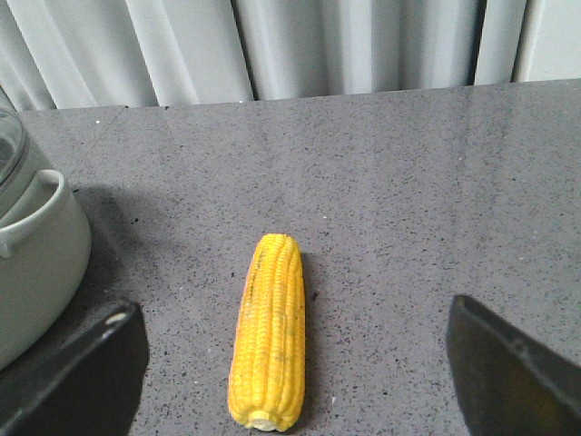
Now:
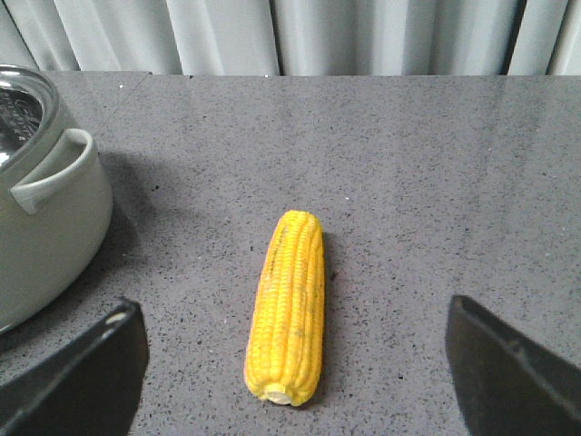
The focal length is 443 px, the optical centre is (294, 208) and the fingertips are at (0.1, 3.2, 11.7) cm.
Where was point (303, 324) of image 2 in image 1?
[283, 348]
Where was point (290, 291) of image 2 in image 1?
[270, 315]
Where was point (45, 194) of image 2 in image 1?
[19, 237]
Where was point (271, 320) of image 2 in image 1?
[252, 346]
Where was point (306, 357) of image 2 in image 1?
[288, 381]
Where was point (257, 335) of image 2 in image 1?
[238, 363]
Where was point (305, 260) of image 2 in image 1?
[283, 282]
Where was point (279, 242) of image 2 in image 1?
[257, 267]
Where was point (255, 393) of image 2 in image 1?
[240, 422]
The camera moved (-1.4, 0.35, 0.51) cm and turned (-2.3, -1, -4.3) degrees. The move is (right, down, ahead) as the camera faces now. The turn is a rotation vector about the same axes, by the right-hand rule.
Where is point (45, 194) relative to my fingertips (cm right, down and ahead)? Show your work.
Match in image 1: (19, 237)
Lens distortion: small
Without the rotation = (19, 237) rotated by (2.3, 1, 4.3) degrees = (29, 199)
Parallax in x = 29 - 45 = -16 px
Pixels from centre = 29 - 294 = -265 px
Depth = (focal length × move right - pixels from centre × move ahead) / parallax = (443 × (-1.4) - (-265) × 0.51) / (-16) = (-620.2 - (-135.15)) / (-16) = -485.05 / (-16) = 30.3 cm
Right of the camera ≈ -16.8 cm
Down from the camera ≈ -0.9 cm
Offset = (right, down, depth) - fingertips = (-16.8, -0.9, 30.3) - (0.1, 3.2, 11.7) = (-16.9, -4.1, 18.6) cm
Would closing now pinch that exact spot? no
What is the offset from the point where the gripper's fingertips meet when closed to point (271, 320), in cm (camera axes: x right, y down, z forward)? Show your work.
Match in image 1: (252, 346)
Lens distortion: small
Without the rotation = (252, 346) rotated by (2.3, 1, 4.3) degrees = (251, 323)
Parallax in x = 251 - 271 = -20 px
Pixels from centre = 251 - 294 = -43 px
Depth = (focal length × move right - pixels from centre × move ahead) / parallax = (443 × (-1.4) - (-43) × 0.51) / (-20) = (-620.2 - (-21.93)) / (-20) = -598.27 / (-20) = 29.9 cm
Right of the camera = (x - centre x) × depth / focal length = (271 - 294) × 29.9 / 443 = -1.6 cm
Down from the camera = (y - centre y) × depth / focal length = (320 - 208) × 29.9 / 443 = 7.6 cm
Offset = (right, down, depth) - fingertips = (-1.6, 7.6, 29.9) - (0.1, 3.2, 11.7) = (-1.7, 4.4, 18.2) cm
Would closing now pinch that exact spot? no
